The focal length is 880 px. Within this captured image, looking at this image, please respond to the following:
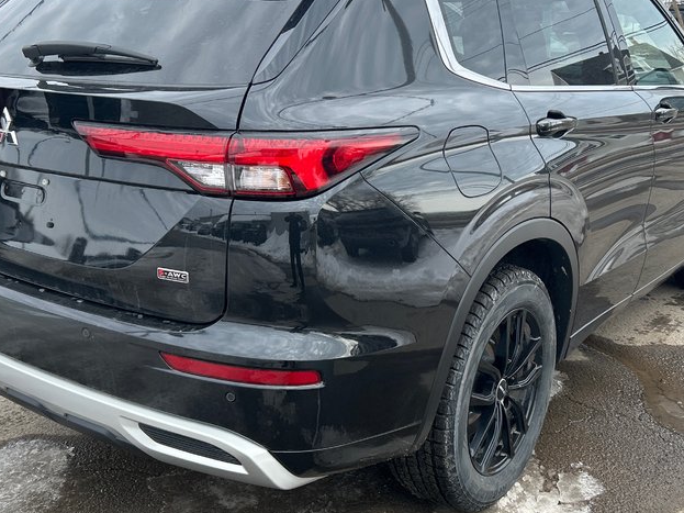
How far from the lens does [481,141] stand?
101 inches

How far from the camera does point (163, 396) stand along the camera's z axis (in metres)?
2.26

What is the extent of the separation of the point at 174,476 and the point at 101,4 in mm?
1628

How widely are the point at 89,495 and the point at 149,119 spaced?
1.45 metres

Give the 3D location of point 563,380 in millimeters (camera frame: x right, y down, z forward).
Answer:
(1007, 564, 4053)

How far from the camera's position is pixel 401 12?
2.51 metres

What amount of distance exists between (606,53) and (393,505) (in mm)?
1946

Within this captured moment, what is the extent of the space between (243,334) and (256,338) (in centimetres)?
4

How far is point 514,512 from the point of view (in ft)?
9.73

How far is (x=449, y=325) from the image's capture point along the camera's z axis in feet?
7.98

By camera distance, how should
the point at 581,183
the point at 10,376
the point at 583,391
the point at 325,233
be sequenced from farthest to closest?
the point at 583,391 → the point at 581,183 → the point at 10,376 → the point at 325,233

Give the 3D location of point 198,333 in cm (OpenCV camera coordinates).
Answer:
(-36, 19, 219)

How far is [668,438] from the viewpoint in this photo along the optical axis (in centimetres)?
353

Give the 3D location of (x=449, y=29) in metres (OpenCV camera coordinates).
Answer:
(0.32, -0.69, 2.67)

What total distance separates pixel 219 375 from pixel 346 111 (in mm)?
736

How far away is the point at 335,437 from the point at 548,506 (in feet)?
3.58

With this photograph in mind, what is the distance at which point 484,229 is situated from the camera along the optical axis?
8.27 feet

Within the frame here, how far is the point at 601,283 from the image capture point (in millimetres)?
3450

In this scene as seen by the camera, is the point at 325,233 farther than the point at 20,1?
No

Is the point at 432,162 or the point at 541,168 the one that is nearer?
the point at 432,162

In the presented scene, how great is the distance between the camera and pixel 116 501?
2.95m

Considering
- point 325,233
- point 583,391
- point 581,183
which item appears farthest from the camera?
point 583,391
